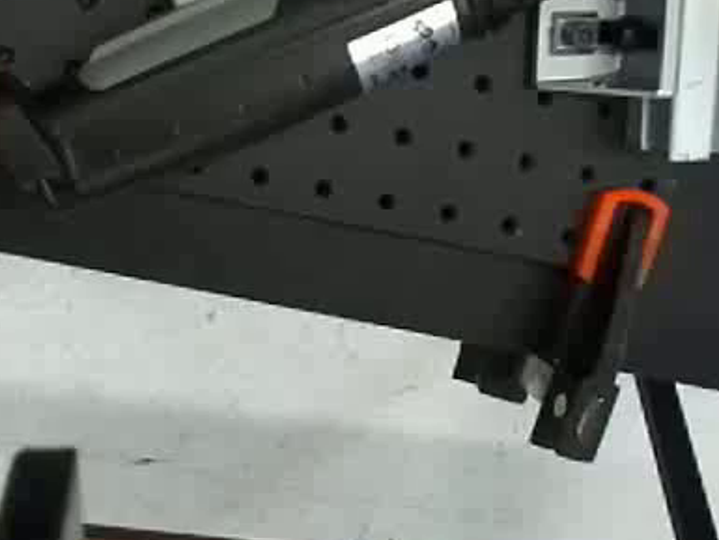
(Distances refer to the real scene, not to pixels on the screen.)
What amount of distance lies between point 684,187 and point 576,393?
0.095 metres

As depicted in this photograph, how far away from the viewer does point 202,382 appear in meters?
1.297

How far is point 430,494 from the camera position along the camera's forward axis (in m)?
1.375

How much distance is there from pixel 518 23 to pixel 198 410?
837 mm

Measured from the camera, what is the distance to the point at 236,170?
522 mm

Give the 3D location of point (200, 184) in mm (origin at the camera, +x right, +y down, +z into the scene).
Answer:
(-61, -33, 521)

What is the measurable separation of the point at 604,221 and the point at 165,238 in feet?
0.558

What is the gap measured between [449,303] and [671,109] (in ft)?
0.369

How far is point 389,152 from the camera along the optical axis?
53.1cm

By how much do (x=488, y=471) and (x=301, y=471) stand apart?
0.189 m

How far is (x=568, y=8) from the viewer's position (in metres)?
0.516

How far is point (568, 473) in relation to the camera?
1399 millimetres

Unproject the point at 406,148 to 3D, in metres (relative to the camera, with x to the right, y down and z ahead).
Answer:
(0.017, -0.046, 0.533)

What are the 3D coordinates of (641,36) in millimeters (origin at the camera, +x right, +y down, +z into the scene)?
(100, -83, 510)

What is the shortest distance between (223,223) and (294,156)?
1.49 inches

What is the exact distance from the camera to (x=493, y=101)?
1.755 ft

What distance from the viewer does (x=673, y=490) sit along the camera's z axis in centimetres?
98.8

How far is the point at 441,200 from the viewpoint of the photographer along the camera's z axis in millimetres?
541
